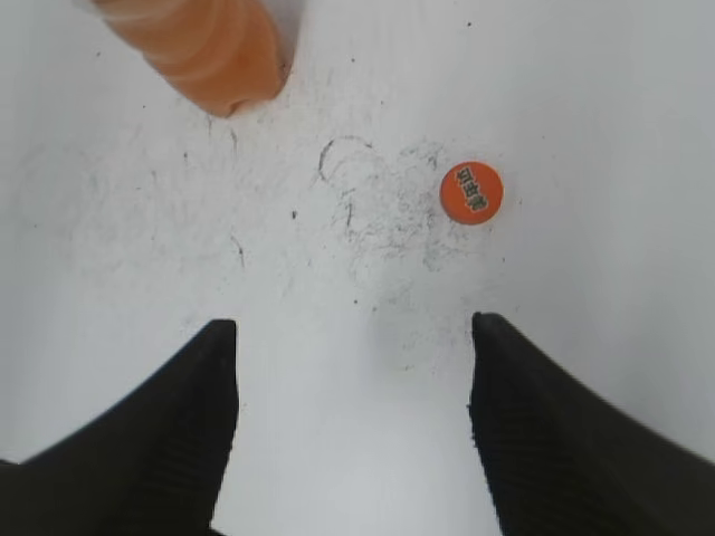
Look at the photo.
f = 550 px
> Distance between the surface at 625,476 and the surface at 635,384 please
The distance is about 200 millimeters.
> The surface at 354,261: more than 390 millimeters from the lens or not?
Nope
> How do the surface at 31,198 and the surface at 445,353 compare, which is closer to the camera?
Pretty sure it's the surface at 445,353.
